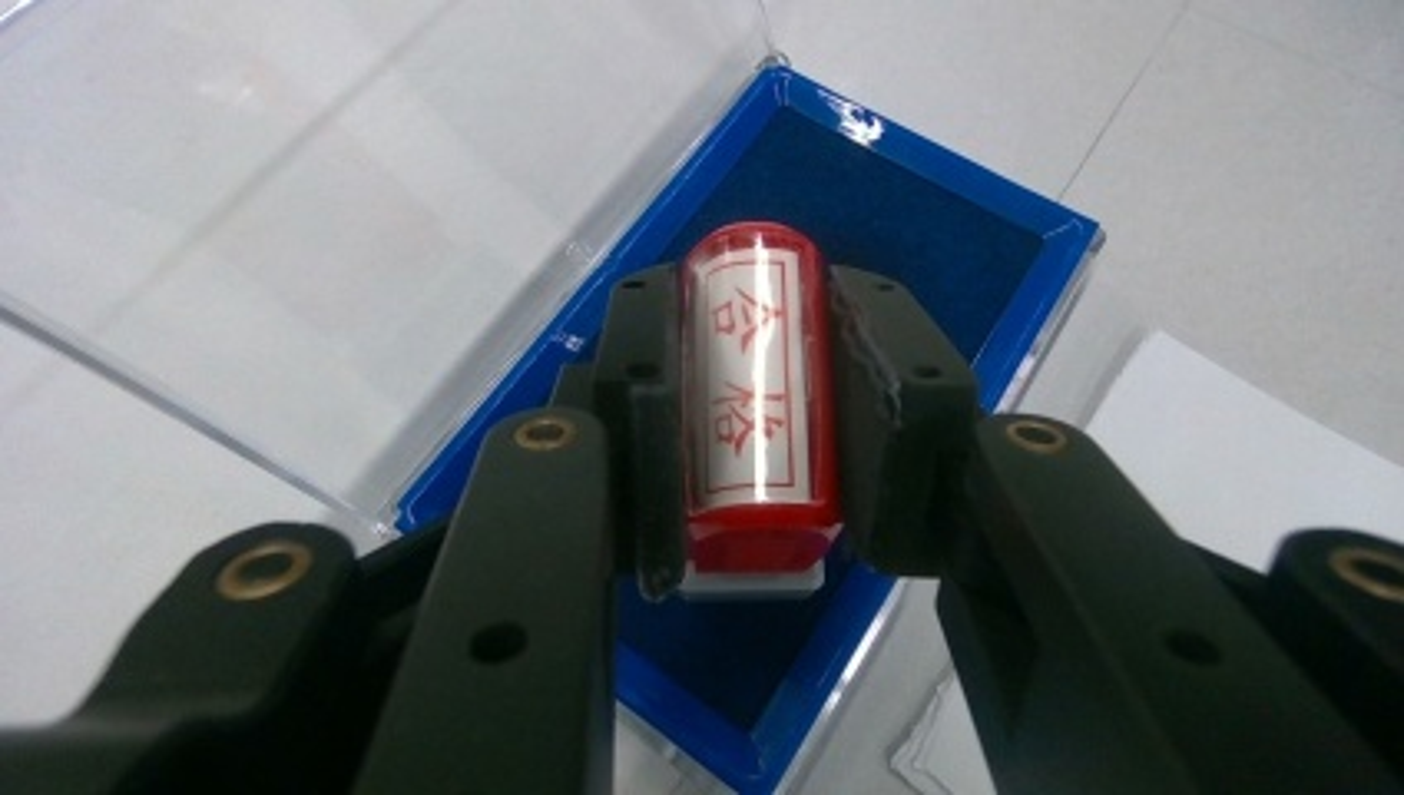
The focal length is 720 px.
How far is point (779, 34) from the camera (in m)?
0.19
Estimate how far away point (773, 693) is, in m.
0.12
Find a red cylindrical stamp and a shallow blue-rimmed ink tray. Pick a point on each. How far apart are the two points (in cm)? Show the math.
Red cylindrical stamp: at (756, 392), depth ≈ 10.1 cm
Shallow blue-rimmed ink tray: at (806, 163), depth ≈ 16.1 cm
Difference across the image ≈ 5.4 cm
Depth difference = 16.1 - 10.1 = 6.0 cm
Distance = √(difference across the image² + depth difference²) = √(5.4² + 6.0²) = 8.1 cm
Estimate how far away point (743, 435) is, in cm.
9.9
